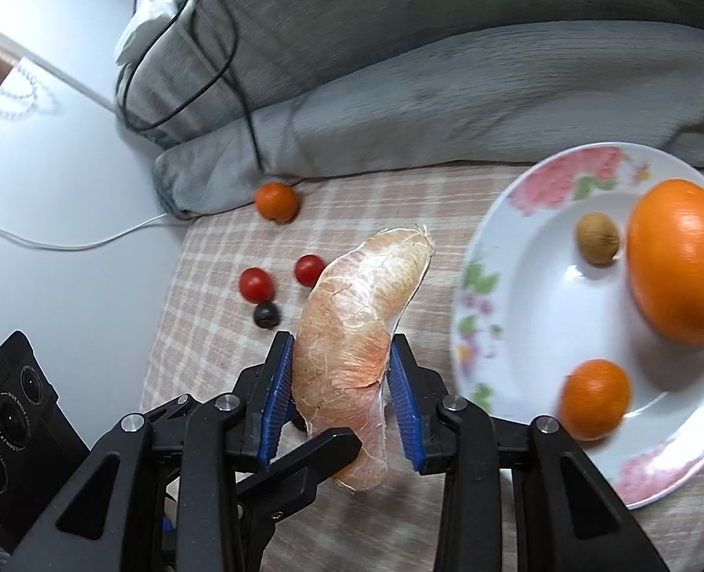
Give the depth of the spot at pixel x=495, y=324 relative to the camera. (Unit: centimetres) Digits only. 14.5
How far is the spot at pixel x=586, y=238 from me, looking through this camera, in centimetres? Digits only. 12.8
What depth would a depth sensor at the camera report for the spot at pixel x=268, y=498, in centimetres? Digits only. 8.5
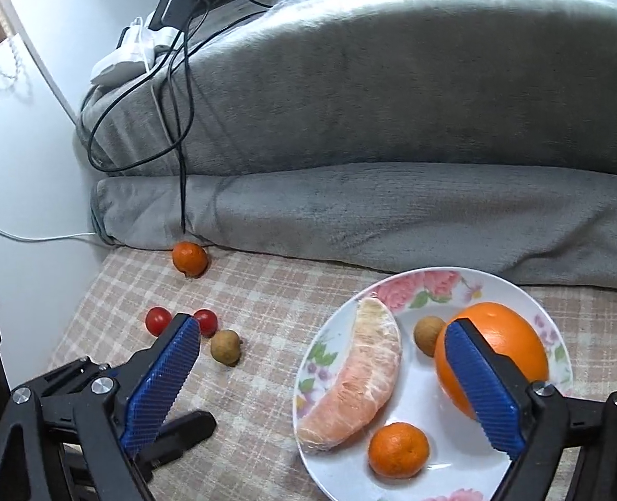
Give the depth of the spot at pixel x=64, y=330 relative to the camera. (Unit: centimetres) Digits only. 38.7
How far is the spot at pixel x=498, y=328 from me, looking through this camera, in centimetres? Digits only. 14.6
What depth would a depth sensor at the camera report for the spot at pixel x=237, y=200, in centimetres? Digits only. 30.3
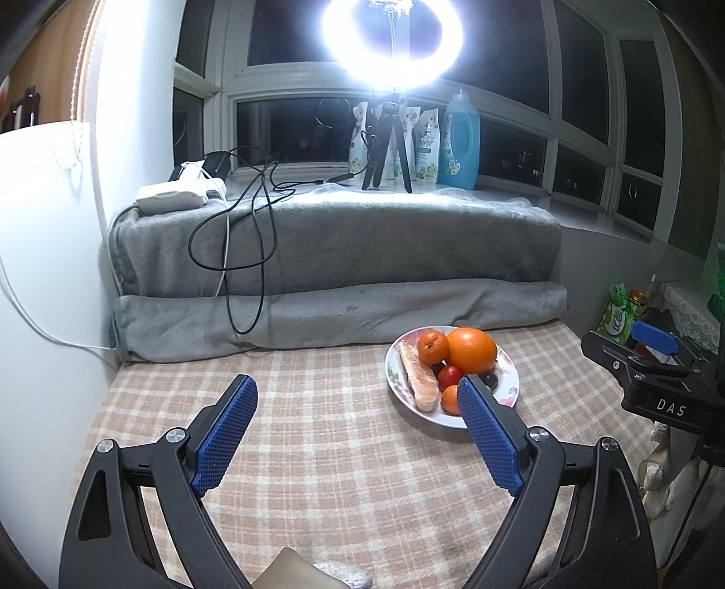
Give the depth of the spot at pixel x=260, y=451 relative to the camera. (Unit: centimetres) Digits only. 25.7
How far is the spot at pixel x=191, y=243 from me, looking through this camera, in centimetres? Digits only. 34.9
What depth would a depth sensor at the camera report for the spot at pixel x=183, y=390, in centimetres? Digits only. 31.2
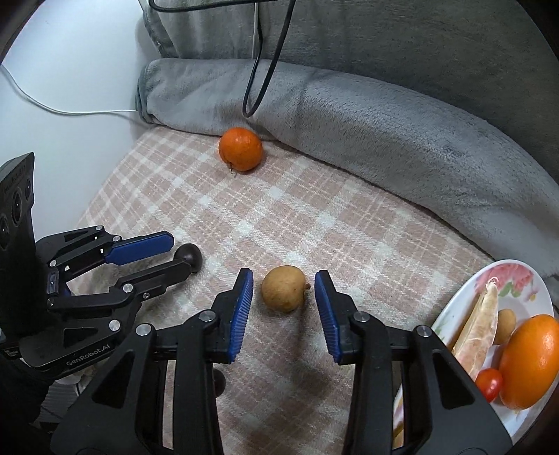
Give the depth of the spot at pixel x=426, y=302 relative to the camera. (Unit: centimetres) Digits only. 11.7
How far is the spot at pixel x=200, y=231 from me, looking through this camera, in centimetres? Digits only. 17.3
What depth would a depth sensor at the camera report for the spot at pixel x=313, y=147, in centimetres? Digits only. 17.3
